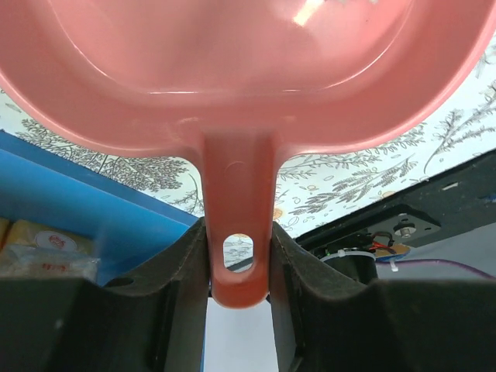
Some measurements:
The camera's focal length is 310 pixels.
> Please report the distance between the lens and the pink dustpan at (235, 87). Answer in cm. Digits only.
12.1
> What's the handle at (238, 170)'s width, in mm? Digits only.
26
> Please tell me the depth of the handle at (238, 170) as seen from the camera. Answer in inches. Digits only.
4.3
